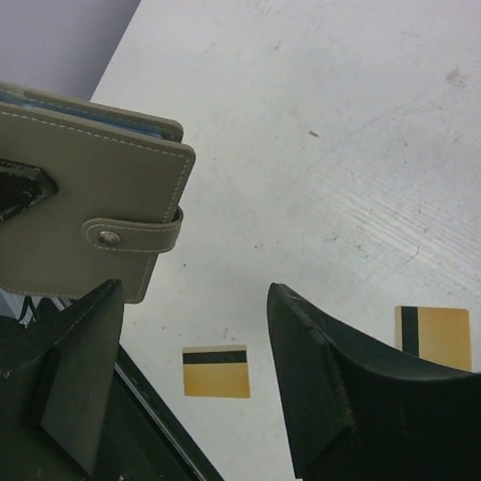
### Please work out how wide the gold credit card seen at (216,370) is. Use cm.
Just about 5.2 cm.

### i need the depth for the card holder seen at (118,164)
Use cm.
The depth is 14.9 cm.

